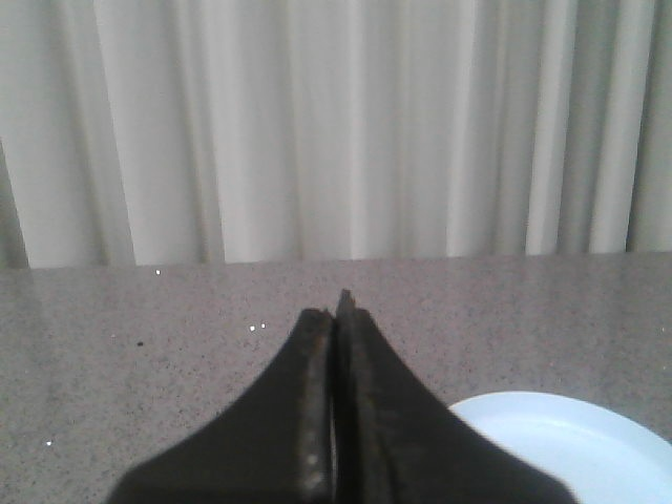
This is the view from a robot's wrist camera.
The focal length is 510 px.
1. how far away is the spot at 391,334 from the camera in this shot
0.536 m
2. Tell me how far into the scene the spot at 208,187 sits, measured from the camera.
0.721 m
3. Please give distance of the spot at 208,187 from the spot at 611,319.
0.523 m
